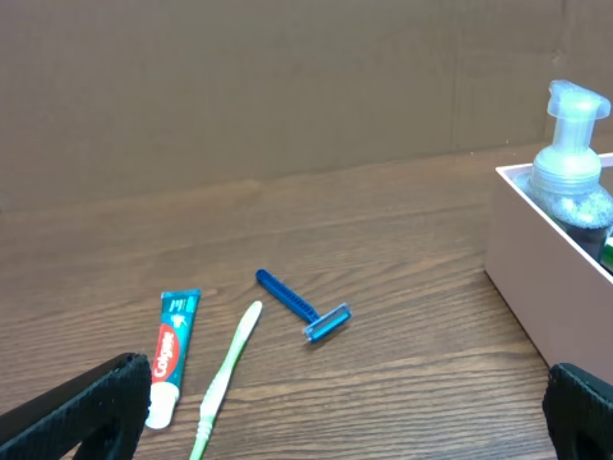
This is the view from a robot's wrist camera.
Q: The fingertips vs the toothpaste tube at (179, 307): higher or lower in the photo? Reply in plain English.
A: In the photo, the fingertips appear lower than the toothpaste tube at (179, 307).
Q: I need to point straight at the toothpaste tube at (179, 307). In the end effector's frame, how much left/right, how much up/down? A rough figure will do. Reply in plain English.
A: The in-plane displacement from the gripper axis to the toothpaste tube at (179, 307) amounts to 0.14 meters to the left and 0.15 meters down.
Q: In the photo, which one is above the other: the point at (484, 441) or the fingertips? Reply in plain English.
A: In the photo, the fingertips are above the point at (484, 441).
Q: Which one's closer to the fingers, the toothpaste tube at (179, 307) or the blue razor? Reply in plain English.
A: Relative to the fingertips, the closer of the toothpaste tube at (179, 307) and the blue razor is the blue razor.
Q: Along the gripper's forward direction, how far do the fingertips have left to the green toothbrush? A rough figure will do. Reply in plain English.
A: Counting only the direction the gripper points, the green toothbrush is ahead of the jaw tips by 0.13 meters.
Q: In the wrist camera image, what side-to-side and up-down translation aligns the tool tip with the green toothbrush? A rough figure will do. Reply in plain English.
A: For a straight-on approach to the green toothbrush, shift the end effector 0.09 meters to the left and 0.16 meters down.
